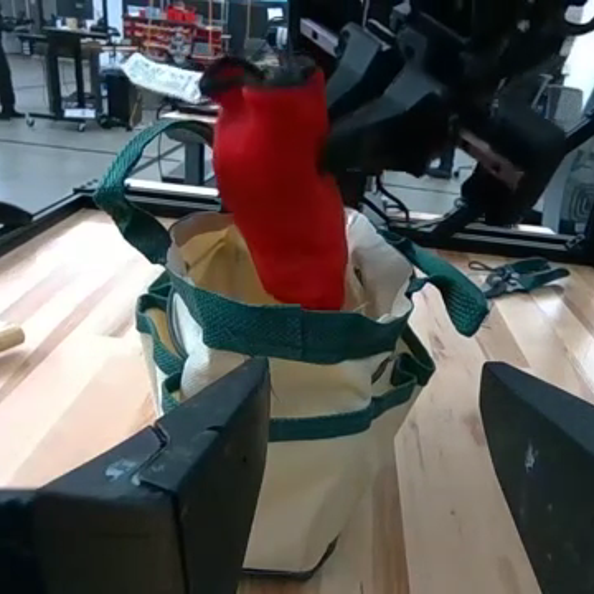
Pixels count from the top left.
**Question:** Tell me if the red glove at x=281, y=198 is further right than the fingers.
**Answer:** No.

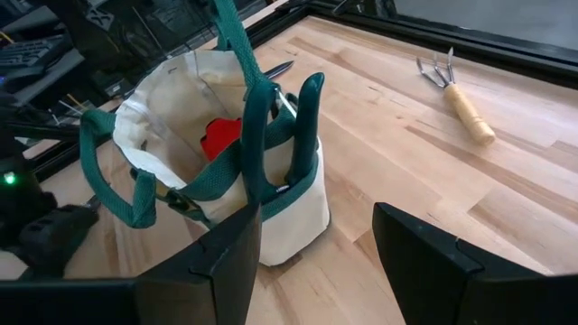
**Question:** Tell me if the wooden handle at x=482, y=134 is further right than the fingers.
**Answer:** Yes.

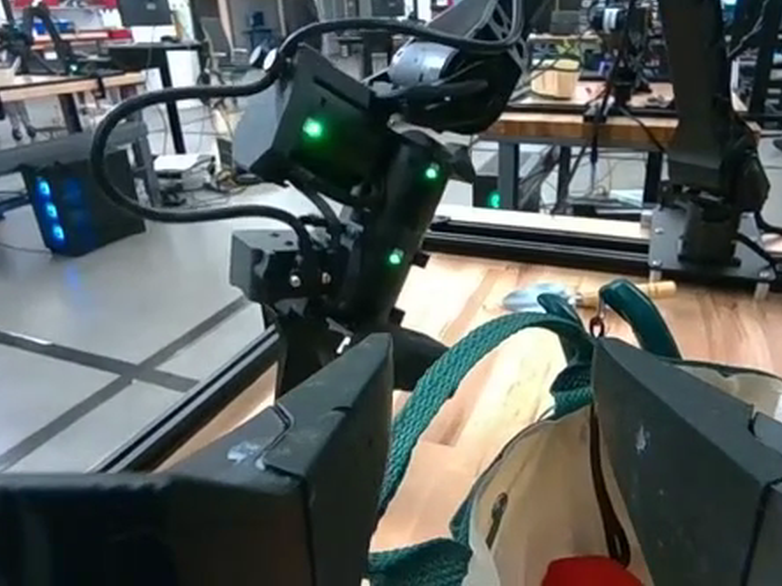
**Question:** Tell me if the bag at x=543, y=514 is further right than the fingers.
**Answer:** Yes.

